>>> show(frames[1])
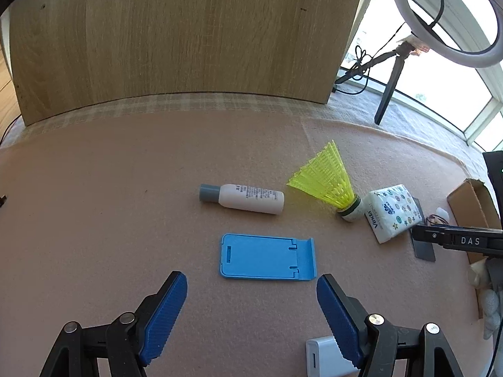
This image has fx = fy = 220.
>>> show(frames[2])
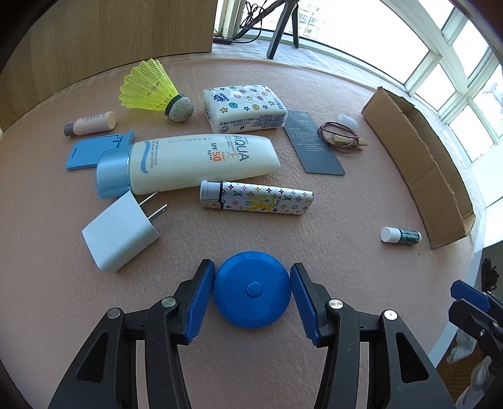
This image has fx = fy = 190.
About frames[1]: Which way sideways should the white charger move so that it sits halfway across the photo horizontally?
left

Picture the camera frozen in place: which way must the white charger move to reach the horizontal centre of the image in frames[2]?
right

